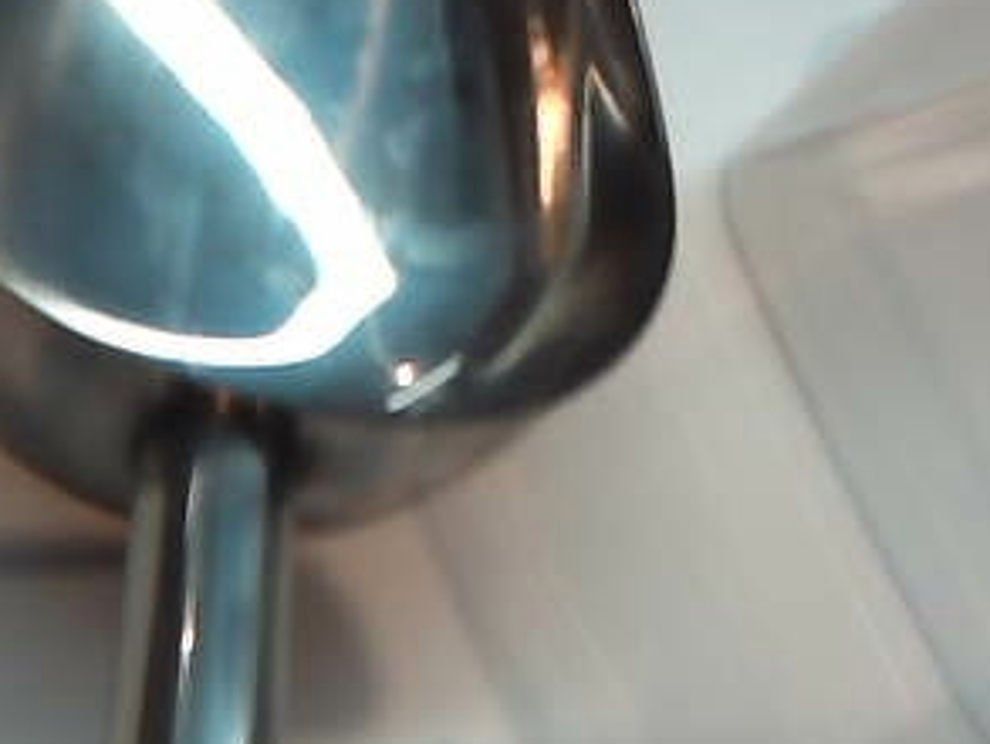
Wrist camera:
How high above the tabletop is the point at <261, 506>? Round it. 2 inches
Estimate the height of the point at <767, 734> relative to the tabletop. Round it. 0 inches
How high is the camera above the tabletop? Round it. 8 inches
